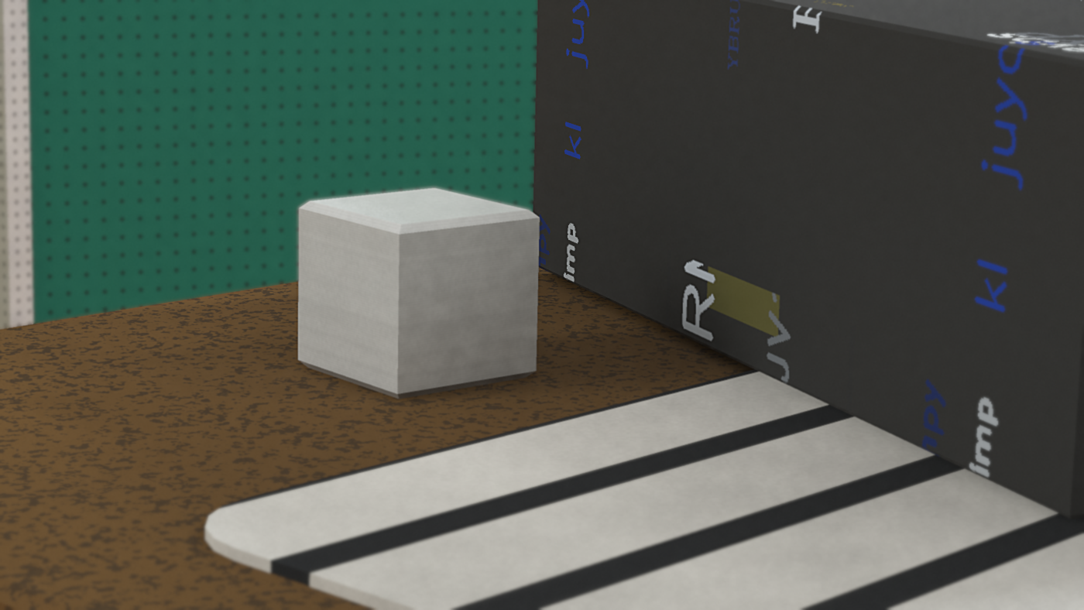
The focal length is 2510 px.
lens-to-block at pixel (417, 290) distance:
400 millimetres
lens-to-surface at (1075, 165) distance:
332 millimetres
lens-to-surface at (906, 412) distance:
376 millimetres
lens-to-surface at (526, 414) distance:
395 millimetres
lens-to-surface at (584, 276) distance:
481 millimetres
